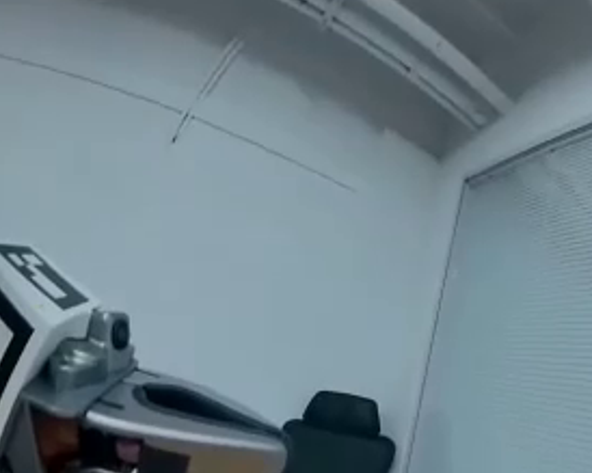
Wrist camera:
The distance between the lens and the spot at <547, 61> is 1.41 meters.
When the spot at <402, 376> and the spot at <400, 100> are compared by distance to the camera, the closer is the spot at <402, 376>.
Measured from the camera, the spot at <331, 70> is 1.95 meters away.
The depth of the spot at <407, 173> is 1.89 meters.
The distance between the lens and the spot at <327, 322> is 1.55 meters.
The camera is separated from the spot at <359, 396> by 1.44 meters.
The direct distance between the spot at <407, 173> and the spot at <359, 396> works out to 1.28 meters.
